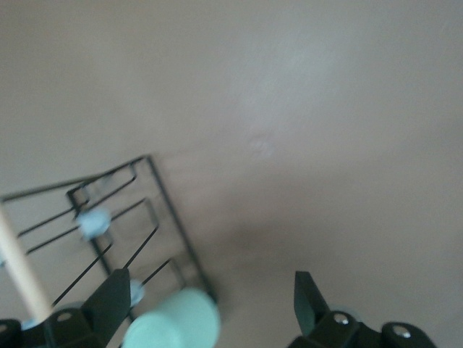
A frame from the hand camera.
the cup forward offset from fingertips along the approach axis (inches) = 4.2
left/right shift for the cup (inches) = left: 1.8
